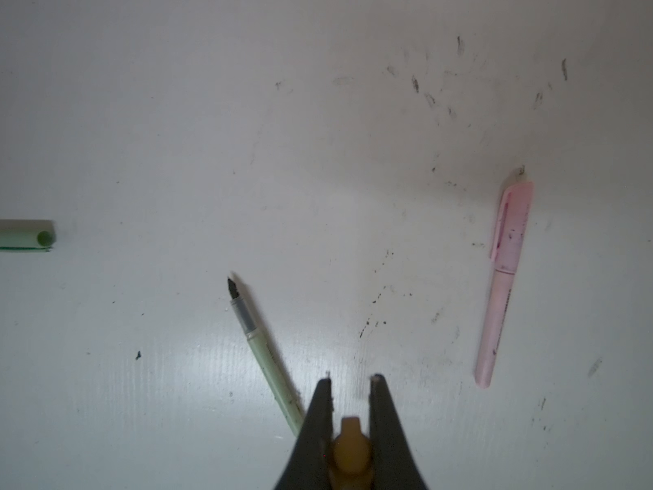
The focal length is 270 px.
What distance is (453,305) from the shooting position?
194mm

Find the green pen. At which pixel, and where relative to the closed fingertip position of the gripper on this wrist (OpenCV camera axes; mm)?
(270,360), offset (-48, 32, 116)

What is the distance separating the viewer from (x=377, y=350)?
0.206m

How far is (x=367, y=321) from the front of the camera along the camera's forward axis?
20.4cm

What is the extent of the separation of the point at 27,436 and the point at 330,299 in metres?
0.283

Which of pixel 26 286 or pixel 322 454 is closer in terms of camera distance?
pixel 322 454

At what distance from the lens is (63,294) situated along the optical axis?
9.36 inches

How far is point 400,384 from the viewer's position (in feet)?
0.676

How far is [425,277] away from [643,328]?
0.156 metres

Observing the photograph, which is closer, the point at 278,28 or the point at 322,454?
the point at 322,454

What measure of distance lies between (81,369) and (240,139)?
21.9cm

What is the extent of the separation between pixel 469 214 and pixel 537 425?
157 millimetres

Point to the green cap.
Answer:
[11,239]

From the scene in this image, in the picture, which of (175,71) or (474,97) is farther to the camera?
(175,71)

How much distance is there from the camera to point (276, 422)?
0.734 feet

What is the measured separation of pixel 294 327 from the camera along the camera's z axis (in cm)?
21.3

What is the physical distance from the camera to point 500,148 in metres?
0.179

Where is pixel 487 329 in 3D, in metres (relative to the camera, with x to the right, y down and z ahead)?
(0.115, 0.057, 0.188)

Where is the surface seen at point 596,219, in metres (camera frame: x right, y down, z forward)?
(0.187, -0.016, 0.174)
